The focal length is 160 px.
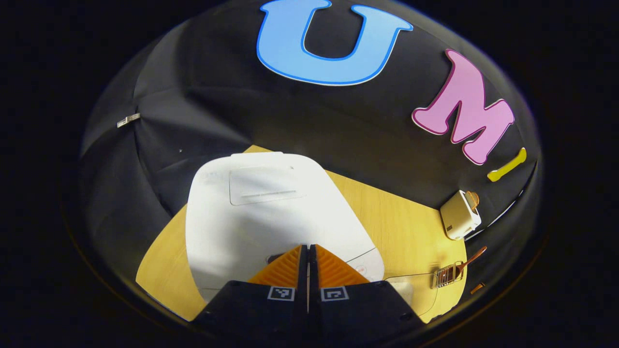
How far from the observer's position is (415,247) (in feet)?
1.287

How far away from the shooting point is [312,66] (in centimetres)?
24.7

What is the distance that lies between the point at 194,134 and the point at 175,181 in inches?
9.90

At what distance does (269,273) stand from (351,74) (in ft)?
1.232

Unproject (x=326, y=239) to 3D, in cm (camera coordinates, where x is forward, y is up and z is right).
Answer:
(17.1, -8.2, 2.1)

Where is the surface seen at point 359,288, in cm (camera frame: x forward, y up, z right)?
(6.2, -6.9, 2.7)

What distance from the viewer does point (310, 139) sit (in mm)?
450

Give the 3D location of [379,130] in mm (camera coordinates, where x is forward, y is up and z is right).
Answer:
(349, 140, 180)

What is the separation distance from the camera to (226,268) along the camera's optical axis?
120 mm

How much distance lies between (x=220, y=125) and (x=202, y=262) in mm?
528

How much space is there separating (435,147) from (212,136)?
2.496 feet

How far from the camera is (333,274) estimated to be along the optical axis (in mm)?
88

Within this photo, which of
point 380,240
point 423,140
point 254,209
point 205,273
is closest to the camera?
point 205,273

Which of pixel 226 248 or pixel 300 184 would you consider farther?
pixel 300 184

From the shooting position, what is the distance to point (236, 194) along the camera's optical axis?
0.646ft

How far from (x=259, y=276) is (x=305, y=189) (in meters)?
0.159

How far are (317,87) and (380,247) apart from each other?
0.507m

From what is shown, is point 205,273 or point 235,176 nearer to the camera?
point 205,273

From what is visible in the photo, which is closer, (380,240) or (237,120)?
(380,240)

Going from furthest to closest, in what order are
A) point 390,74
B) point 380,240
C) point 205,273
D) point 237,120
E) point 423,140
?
point 237,120 > point 380,240 > point 423,140 > point 390,74 > point 205,273

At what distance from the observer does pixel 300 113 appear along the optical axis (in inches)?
14.73

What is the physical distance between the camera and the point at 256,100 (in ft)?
1.178

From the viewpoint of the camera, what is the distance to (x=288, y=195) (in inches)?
8.39
